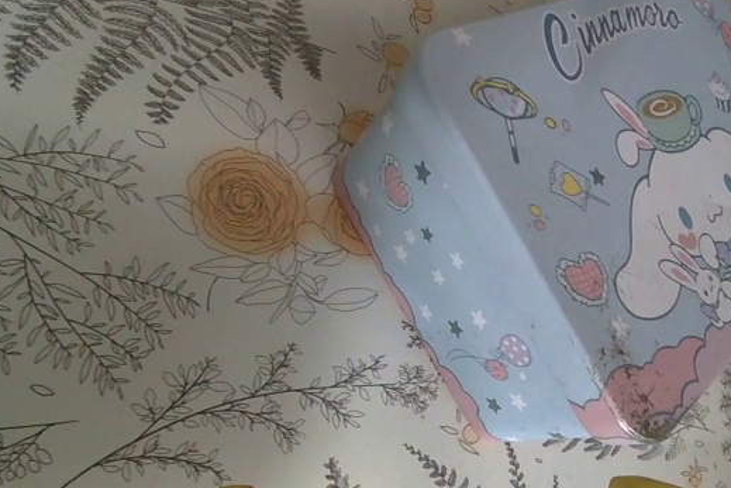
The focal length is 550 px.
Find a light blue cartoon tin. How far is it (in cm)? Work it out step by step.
Pixel: (585, 200)
Edges: (489, 20), (696, 397)
Size in the image = √((696 - 489)² + (397 - 20)²) = 430 px
Real size ≈ 12.6 cm
Distance = focal length × real size / size in the image = 550 × 12.6 / 430 = 16.1 cm
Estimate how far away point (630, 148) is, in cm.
17.6
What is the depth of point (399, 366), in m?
0.202
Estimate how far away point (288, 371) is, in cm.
18.2
